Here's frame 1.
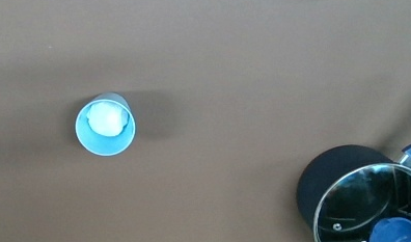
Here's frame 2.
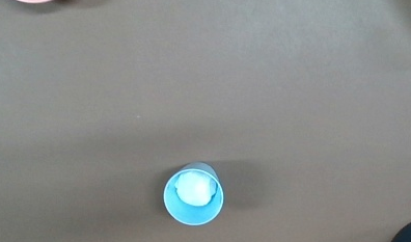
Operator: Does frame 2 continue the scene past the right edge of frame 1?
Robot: no
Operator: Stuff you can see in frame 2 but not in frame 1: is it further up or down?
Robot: up
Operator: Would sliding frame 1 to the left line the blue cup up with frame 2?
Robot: no
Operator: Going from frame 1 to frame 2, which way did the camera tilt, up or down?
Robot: up
